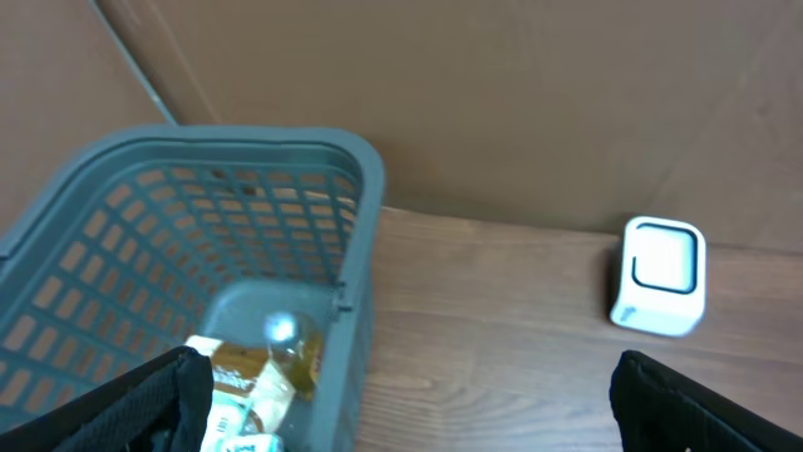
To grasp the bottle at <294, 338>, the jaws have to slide left.
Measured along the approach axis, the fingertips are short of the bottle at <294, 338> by 0.204 m.
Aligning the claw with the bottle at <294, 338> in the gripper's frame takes 0.094 m left and 0.170 m down.
